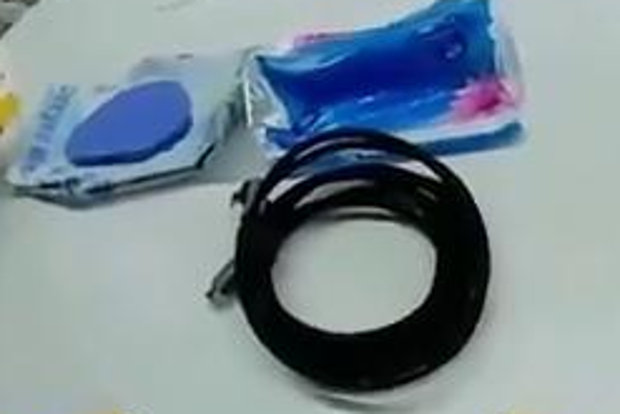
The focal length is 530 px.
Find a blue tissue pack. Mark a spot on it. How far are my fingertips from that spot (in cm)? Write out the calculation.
Where the fingertips would meet: pixel (342, 405), depth ≈ 12.8 cm
Blue tissue pack: pixel (432, 79), depth ≈ 25.9 cm
Forward = object depth - fingertip depth = 25.9 - 12.8 = 13.1 cm
Right of the fingertips ≈ 5.7 cm
Down from the fingertips ≈ -11.1 cm
Straight-line distance = √(forward² + right² + down²) = √(13.1² + 5.7² + (-11.1)²) = 18.1 cm
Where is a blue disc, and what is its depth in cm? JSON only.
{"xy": [141, 121], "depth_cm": 34.2}
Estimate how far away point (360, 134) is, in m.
0.23
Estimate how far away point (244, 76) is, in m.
0.31
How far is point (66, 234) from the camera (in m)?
0.31
